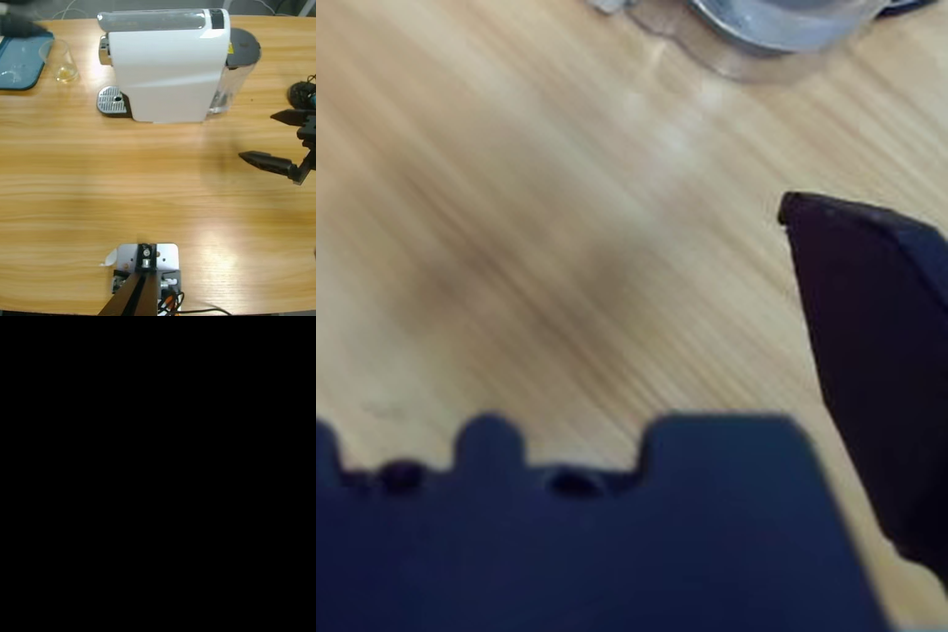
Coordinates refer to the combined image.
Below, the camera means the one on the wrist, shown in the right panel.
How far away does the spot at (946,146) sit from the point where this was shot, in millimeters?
278
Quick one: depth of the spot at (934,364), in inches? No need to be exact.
4
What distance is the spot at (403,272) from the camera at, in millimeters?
234
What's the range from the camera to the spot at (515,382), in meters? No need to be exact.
0.24
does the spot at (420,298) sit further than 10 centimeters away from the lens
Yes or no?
Yes
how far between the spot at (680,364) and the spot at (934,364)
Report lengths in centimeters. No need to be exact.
16
